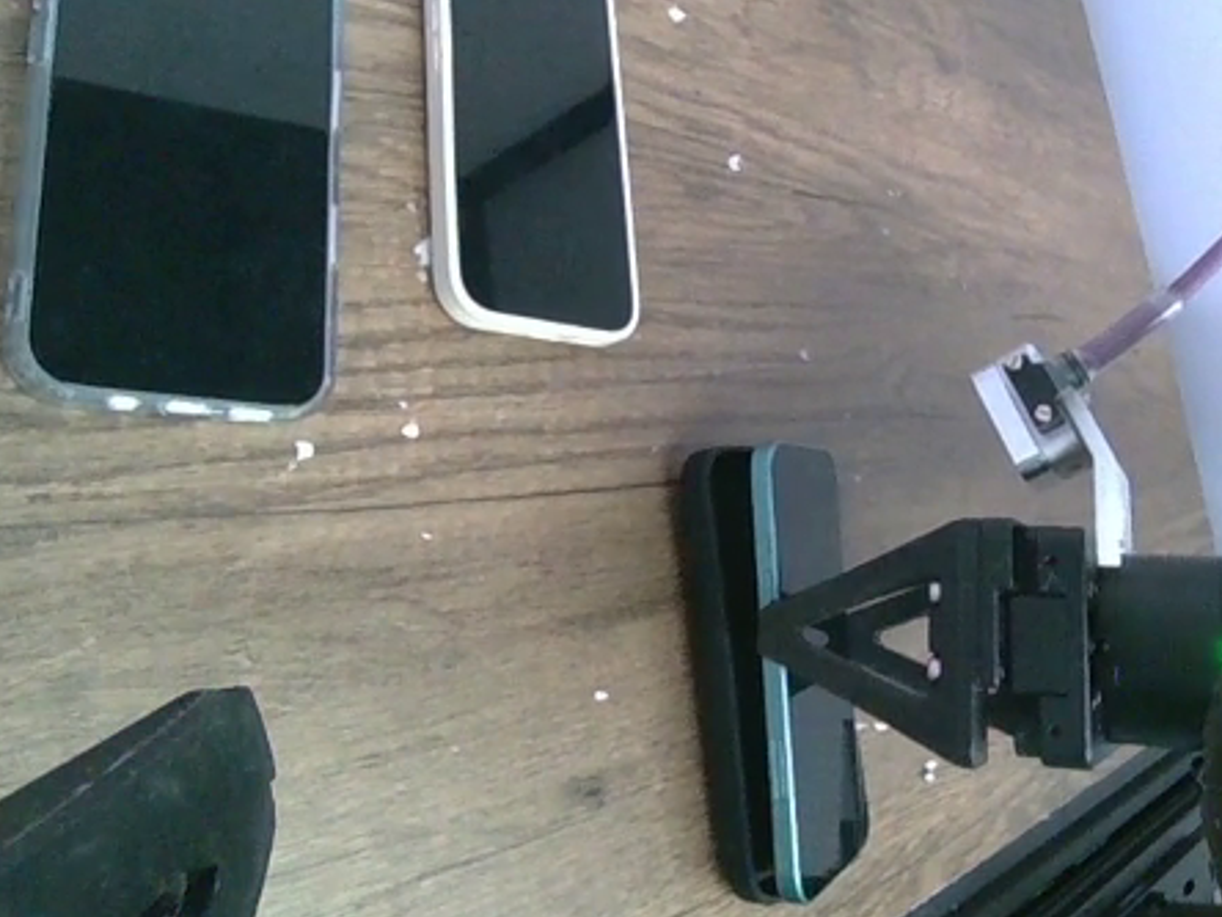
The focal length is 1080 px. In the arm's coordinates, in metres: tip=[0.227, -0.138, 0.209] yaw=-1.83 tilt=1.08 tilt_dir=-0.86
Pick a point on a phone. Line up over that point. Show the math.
Phone: pixel (816, 791)
Spot straight below the gripper: (43, 773)
Offset right in the picture ≈ 0.228 m
Offset up in the picture ≈ -0.005 m
Picture right, in the arm's axes = (cos(yaw), sin(yaw)) = (cos(-1.83), sin(-1.83)) = (-0.256, -0.967)
Picture up, in the arm's axes = (-sin(yaw), cos(yaw)) = (0.967, -0.256)
Move = offset right * picture right + offset up * picture up = 0.228 * (-0.256, -0.967) + (-0.005) * (0.967, -0.256) = (-0.063, -0.219) m
New position = tip + move = (0.227, -0.138) + (-0.063, -0.219) = (0.164, -0.357) m
Length of the move = sqrt((-0.063)^2 + (-0.219)^2) = 0.228 m
Already lined up (within 0.02 m)? 0.228 >= 0.02, so no
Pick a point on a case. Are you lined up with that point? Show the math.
Case: pixel (719, 648)
Spot straight below the gripper: (43, 773)
Offset right in the picture ≈ 0.193 m
Offset up in the picture ≈ 0.041 m
Picture right, in the arm's axes = (cos(yaw), sin(yaw)) = (cos(-1.83), sin(-1.83)) = (-0.256, -0.967)
Picture up, in the arm's axes = (-sin(yaw), cos(yaw)) = (0.967, -0.256)
Move = offset right * picture right + offset up * picture up = 0.193 * (-0.256, -0.967) + 0.041 * (0.967, -0.256) = (-0.010, -0.197) m
New position = tip + move = (0.227, -0.138) + (-0.010, -0.197) = (0.217, -0.335) m
Length of the move = sqrt((-0.010)^2 + (-0.197)^2) = 0.197 m
Lined up (within 0.02 m)? 0.197 >= 0.02, so no
